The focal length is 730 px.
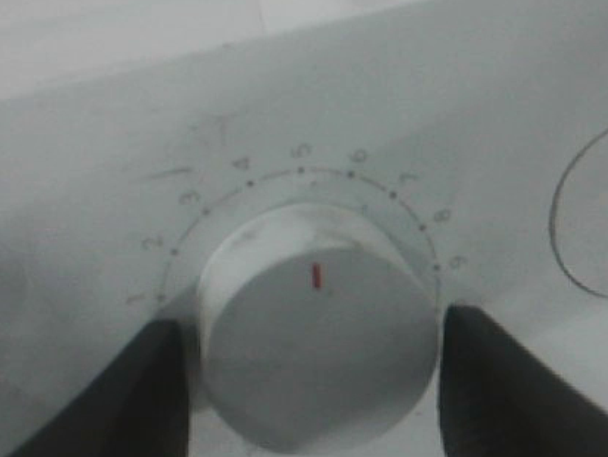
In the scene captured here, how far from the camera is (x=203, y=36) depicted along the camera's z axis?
0.382ft

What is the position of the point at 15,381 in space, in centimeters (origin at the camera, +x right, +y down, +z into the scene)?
(-4.7, 2.5, 12.2)

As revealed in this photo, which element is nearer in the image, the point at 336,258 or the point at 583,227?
the point at 336,258

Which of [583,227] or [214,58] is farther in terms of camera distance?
[583,227]

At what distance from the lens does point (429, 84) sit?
0.114 m

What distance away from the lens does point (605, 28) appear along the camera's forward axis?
0.116 meters

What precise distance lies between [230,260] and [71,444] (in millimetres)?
40

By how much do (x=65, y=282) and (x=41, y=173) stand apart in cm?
1.8

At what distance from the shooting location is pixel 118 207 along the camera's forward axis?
0.372 ft

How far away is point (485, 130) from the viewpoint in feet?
0.389

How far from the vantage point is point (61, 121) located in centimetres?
10.7

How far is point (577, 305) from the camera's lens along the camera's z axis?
0.439 ft

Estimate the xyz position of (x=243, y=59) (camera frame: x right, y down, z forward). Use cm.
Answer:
(-0.9, -2.5, 10.8)

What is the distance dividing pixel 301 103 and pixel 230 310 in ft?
0.108

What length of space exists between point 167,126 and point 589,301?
0.264 feet

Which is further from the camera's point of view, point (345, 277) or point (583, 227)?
point (583, 227)

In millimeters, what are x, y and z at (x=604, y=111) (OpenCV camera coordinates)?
(49, -19, 121)

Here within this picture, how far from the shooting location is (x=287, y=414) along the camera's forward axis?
0.377 ft

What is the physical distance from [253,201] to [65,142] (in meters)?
0.030

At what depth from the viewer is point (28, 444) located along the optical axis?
7.9cm
